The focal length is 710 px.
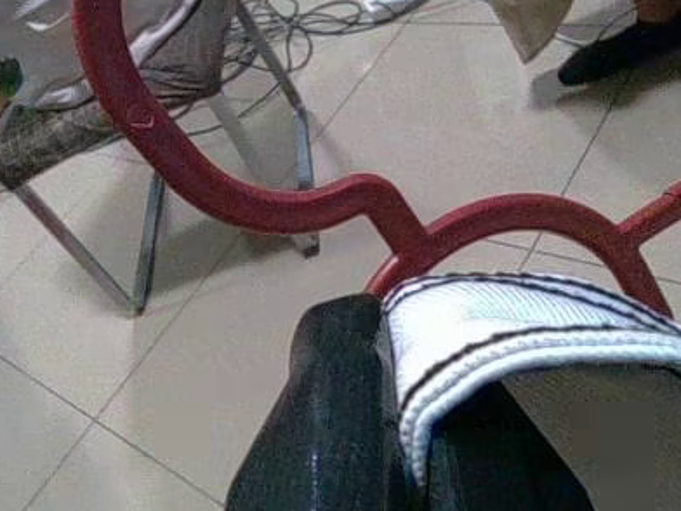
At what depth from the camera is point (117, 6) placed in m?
0.122

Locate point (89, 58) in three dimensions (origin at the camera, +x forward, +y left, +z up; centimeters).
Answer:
(12.1, 4.4, 3.4)

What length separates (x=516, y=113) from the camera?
1300 mm

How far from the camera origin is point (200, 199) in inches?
5.15

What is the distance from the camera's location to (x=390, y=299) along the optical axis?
9.6 centimetres

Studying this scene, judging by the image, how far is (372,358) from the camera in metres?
0.068

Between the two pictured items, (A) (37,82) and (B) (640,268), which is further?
(A) (37,82)

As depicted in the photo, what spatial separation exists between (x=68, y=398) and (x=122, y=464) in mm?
204

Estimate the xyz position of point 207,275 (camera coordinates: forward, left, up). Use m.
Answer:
(1.300, 0.247, -0.038)

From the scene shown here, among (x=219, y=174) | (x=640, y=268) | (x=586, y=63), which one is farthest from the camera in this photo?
(x=586, y=63)

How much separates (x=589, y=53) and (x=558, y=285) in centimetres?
129.7

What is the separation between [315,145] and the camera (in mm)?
1447

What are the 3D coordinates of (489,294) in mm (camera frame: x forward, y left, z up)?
(77, -16, -4)

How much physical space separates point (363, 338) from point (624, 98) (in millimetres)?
1293

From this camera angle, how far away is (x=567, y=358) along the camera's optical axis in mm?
66

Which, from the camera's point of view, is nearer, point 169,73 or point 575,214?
point 575,214

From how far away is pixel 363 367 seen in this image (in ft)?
0.218

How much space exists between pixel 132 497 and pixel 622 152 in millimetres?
954

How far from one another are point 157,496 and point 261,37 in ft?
2.883

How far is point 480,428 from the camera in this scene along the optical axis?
2.47 inches

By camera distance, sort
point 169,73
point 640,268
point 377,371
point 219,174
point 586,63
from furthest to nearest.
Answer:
point 586,63 → point 169,73 → point 640,268 → point 219,174 → point 377,371

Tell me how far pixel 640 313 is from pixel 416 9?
5.431 ft
